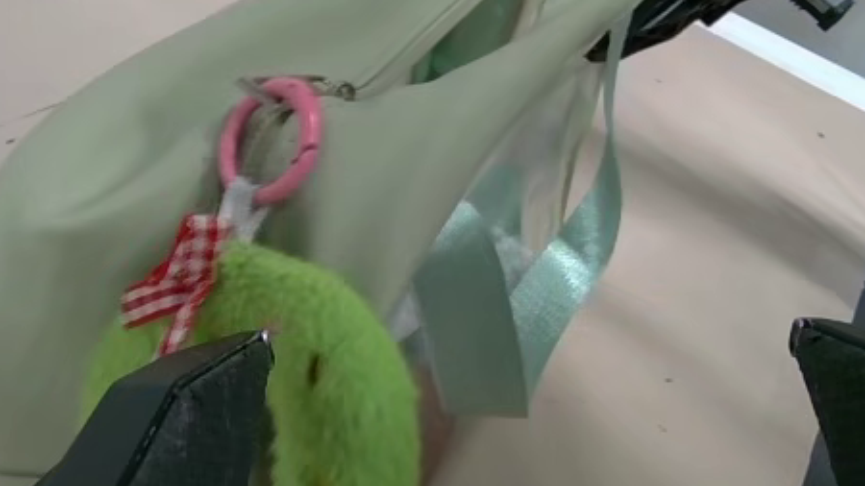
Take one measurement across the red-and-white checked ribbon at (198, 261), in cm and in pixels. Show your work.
Real span ≈ 2.2 cm
Edges: (152, 319), (230, 222)
Span in the image = √((230 - 152)² + (319 - 222)²) = 124 px
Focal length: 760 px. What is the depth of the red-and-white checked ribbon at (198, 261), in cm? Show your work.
Distance from the camera = focal length · real span / span in the image = 760 · 2.2 / 124 = 13.5 cm
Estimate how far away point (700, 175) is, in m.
0.474
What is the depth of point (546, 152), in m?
0.234
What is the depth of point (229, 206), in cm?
14.1
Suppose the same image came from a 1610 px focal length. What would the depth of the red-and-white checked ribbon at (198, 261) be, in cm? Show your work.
Distance from the camera = focal length · real span / span in the image = 1610 · 2.2 / 124 = 28.6 cm
